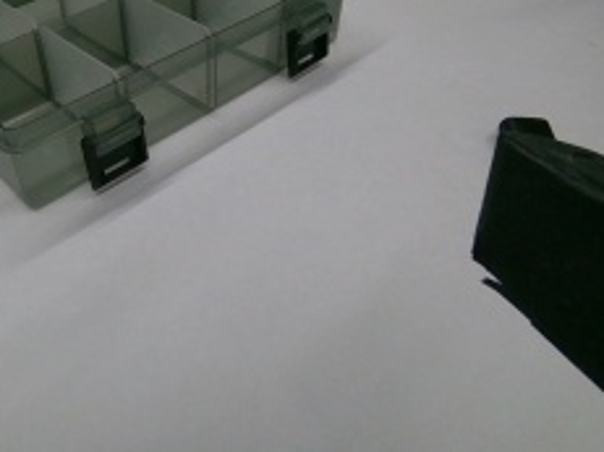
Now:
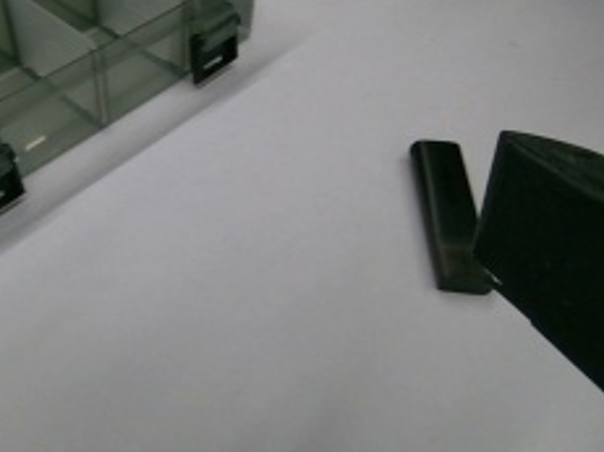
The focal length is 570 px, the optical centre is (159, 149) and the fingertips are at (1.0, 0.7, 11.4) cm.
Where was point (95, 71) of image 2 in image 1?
[209, 55]
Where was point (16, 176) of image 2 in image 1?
[143, 143]
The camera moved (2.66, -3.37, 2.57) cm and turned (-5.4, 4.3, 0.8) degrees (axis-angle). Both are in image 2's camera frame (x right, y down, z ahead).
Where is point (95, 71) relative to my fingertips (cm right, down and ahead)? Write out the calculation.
Same point in image 1: (209, 55)
Lens distortion: small
Without the rotation = (209, 55) rotated by (5.4, -4.3, -0.8) degrees = (165, -1)
Disparity in y = -1 - 71 = -72 px
Pixels from centre = -1 - 149 = -150 px
Depth = (focal length * move down - pixels from centre * move ahead) / disparity = (570 * (-3.37) - (-150) * 2.57) / (-72) = (-1920.9 - (-385.5)) / (-72) = -1535.4 / (-72) = 21.3 cm
Right of the camera = (x - centre x) * depth / focal length = (95 - 159) * 21.3 / 570 = -2.4 cm
Down from the camera = (y - centre y) * depth / focal length = (71 - 149) * 21.3 / 570 = -2.9 cm
From the fingertips = (right, down, depth) - fingertips = (-2.4, -2.9, 21.3) - (1.0, 0.7, 11.4) = (-3.4, -3.6, 9.9) cm
If I closed now, would that point be between the fingertips? no
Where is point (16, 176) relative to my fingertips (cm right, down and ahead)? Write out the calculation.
Same point in image 1: (143, 143)
Lens distortion: small
Without the rotation = (143, 143) rotated by (5.4, -4.3, -0.8) degrees = (99, 89)
Disparity in y = 89 - 176 = -87 px
Pixels from centre = 89 - 149 = -60 px
Depth = (focal length * move down - pixels from centre * move ahead) / disparity = (570 * (-3.37) - (-60) * 2.57) / (-87) = (-1920.9 - (-154.2)) / (-87) = -1766.7 / (-87) = 20.3 cm
Right of the camera = (x - centre x) * depth / focal length = (16 - 159) * 20.3 / 570 = -5.1 cm
Down from the camera = (y - centre y) * depth / focal length = (176 - 149) * 20.3 / 570 = 1.0 cm
From the fingertips = (right, down, depth) - fingertips = (-5.1, 1.0, 20.3) - (1.0, 0.7, 11.4) = (-6.1, 0.3, 8.9) cm
If I closed now, would that point be between the fingertips? no
